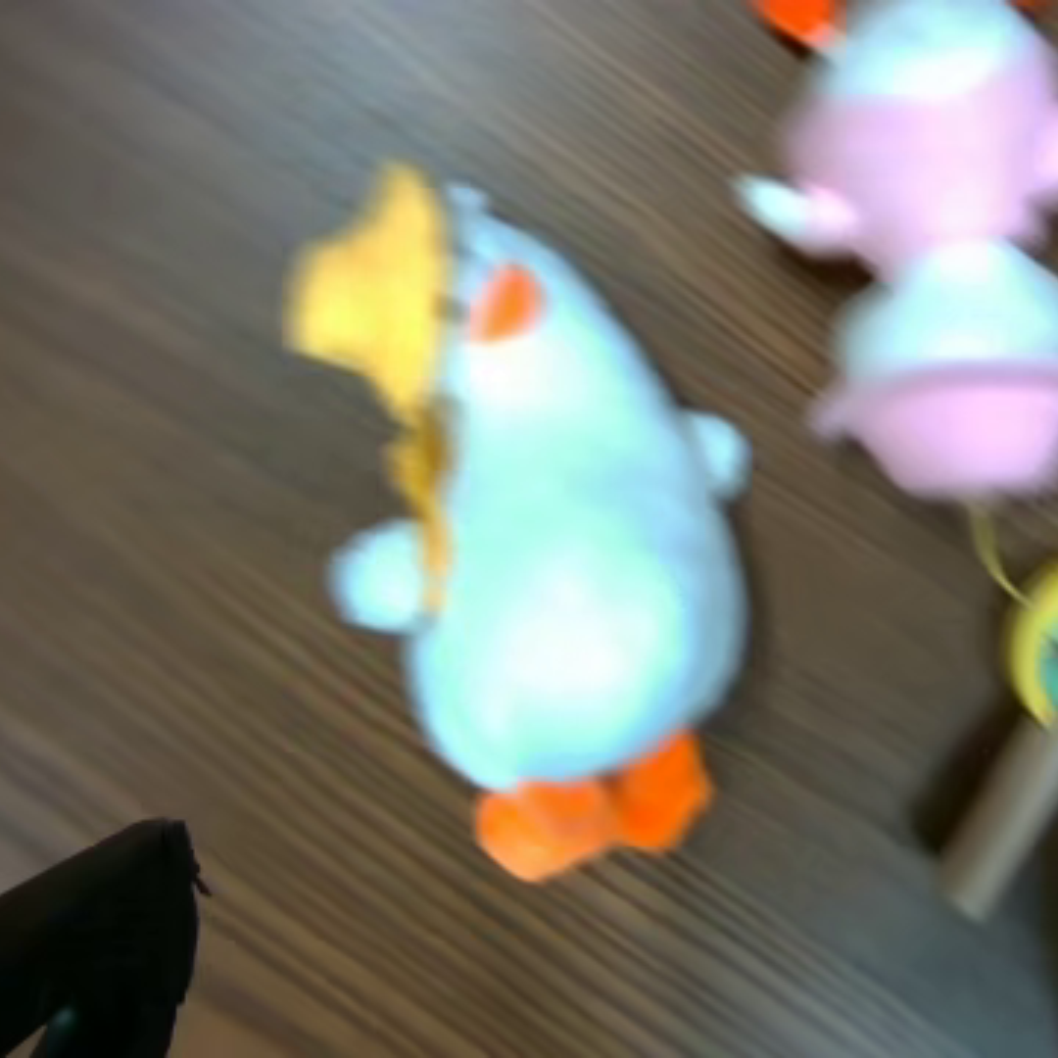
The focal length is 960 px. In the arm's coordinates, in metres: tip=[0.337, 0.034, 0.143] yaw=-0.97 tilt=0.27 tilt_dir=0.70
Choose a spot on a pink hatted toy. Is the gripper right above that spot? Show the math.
Pink hatted toy: at (947, 148)
Going straight down, the gripper lands at: (669, 616)
Gap right in the image ≈ 0.052 m
Gap up in the image ≈ 0.090 m
Image right, in the arm's axes = (cos(yaw), sin(yaw)) = (cos(-0.97), sin(-0.97)) = (0.565, -0.825)
Image up, in the arm's axes = (-sin(yaw), cos(yaw)) = (0.825, 0.565)
Move = gap right × image right + gap up × image up = 0.052 × (0.565, -0.825) + 0.090 × (0.825, 0.565) = (0.104, 0.008) m
Target = tip + move = (0.337, 0.034) + (0.104, 0.008) = (0.441, 0.042) m
Length of the move = √(0.104² + 0.008²) = 0.104 m
Lined up (within 0.02 m)? 0.104 ≥ 0.02, so no
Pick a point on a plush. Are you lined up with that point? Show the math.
Plush: at (551, 583)
Going straight down, the gripper lands at: (669, 616)
Gap right in the image ≈ -0.023 m
Gap up in the image ≈ 0.006 m
Image right, in the arm's axes = (cos(yaw), sin(yaw)) = (cos(-0.97), sin(-0.97)) = (0.565, -0.825)
Image up, in the arm's axes = (-sin(yaw), cos(yaw)) = (0.825, 0.565)
Move = gap right × image right + gap up × image up = -0.023 × (0.565, -0.825) + 0.006 × (0.825, 0.565) = (-0.008, 0.022) m
Target = tip + move = (0.337, 0.034) + (-0.008, 0.022) = (0.329, 0.056) m
Length of the move = √((-0.008)² + 0.022²) = 0.023 m
Lined up (within 0.02 m)? 0.023 ≥ 0.02, so no
